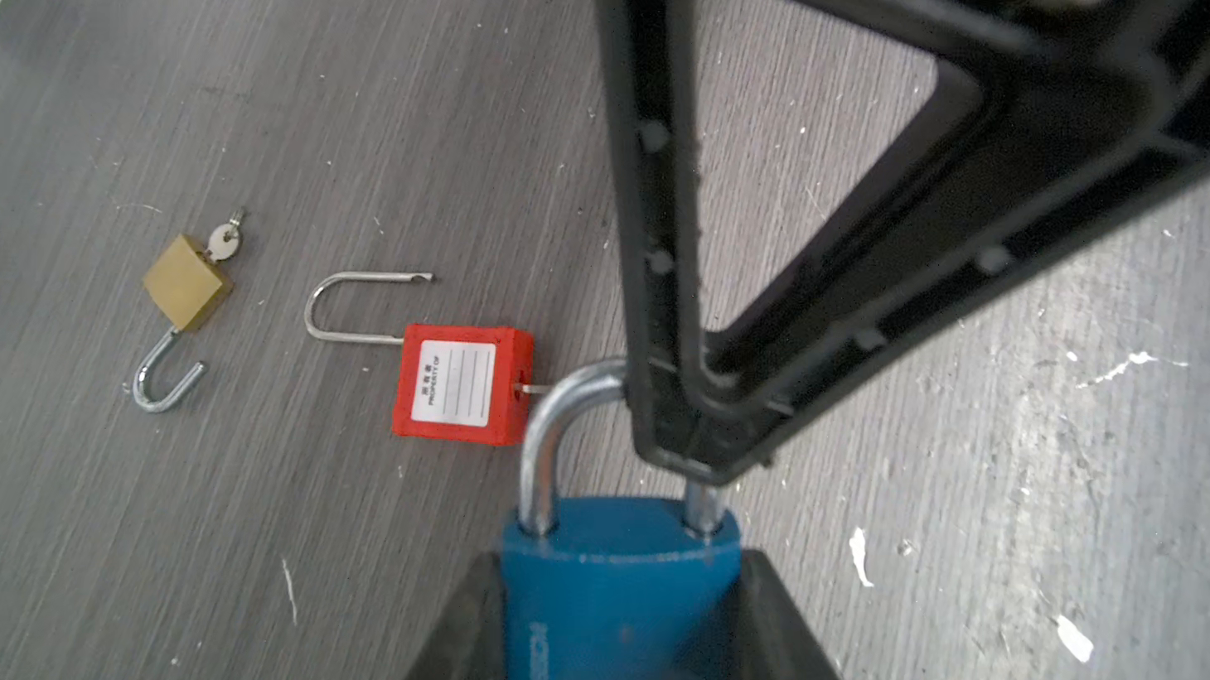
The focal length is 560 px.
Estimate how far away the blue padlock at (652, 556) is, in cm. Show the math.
True size ≈ 3.6 cm
Opposite edges: (501, 556), (740, 556)
Size in pixels = 740 - 501 = 239 px
Distance from the camera = focal length · true size / size in pixels = 560 · 3.6 / 239 = 8.4 cm
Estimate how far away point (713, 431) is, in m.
0.079
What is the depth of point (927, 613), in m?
0.175
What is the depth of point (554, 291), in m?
0.224
